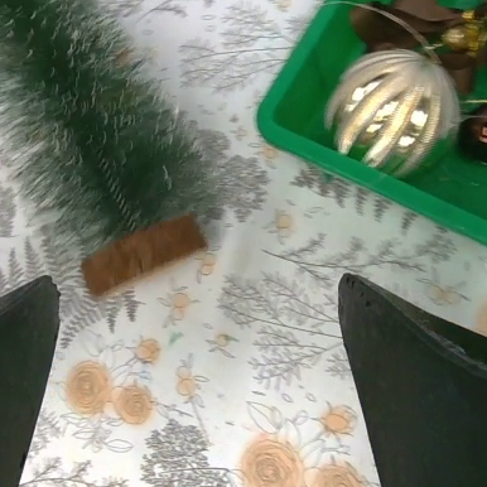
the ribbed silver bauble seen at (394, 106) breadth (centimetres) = 6.9
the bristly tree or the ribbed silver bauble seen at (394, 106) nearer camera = ribbed silver bauble
